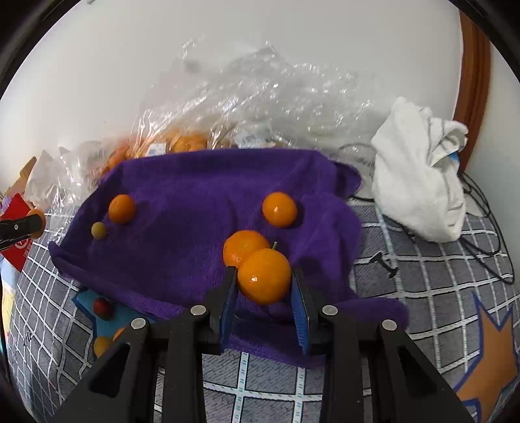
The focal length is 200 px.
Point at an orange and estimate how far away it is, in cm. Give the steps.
Pixel: (242, 243)
Edge pixels: (223, 260), (260, 234)
Size in the image = sqrt((260 - 223)^2 + (260 - 234)^2) = 45 px
Real size ≈ 3.7 cm
Distance from the camera = focal length * real size / size in the image = 200 * 3.7 / 45 = 16.4 cm
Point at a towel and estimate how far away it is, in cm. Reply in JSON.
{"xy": [158, 263], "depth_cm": 18.1}
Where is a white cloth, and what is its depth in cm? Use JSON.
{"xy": [416, 187], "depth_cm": 15.2}
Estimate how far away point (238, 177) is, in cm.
25.3
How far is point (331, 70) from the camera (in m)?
0.21
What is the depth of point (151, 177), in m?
0.27
